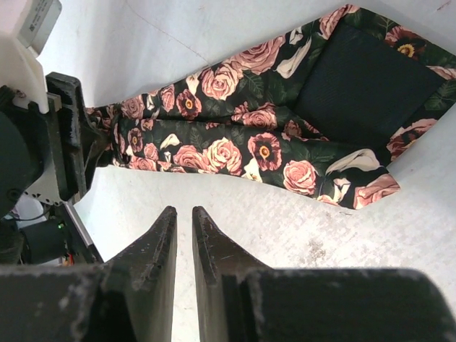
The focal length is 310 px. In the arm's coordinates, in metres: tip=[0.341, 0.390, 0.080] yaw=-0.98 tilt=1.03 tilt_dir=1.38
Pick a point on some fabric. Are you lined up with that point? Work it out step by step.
Fabric: at (217, 124)
Going straight down, the gripper lands at: (268, 185)
Error right in the picture ≈ -0.035 m
Error up in the picture ≈ 0.036 m
Picture right, in the arm's axes = (cos(yaw), sin(yaw)) = (cos(-0.98), sin(-0.98)) = (0.557, -0.830)
Picture up, in the arm's axes = (-sin(yaw), cos(yaw)) = (0.830, 0.557)
Move = error right * picture right + error up * picture up = -0.035 * (0.557, -0.830) + 0.036 * (0.830, 0.557) = (0.010, 0.049) m
Goal = tip + move = (0.341, 0.390) + (0.010, 0.049) = (0.351, 0.439) m
Length of the move = sqrt(0.010^2 + 0.049^2) = 0.050 m
Lined up (within 0.02 m)? 0.050 >= 0.02, so no
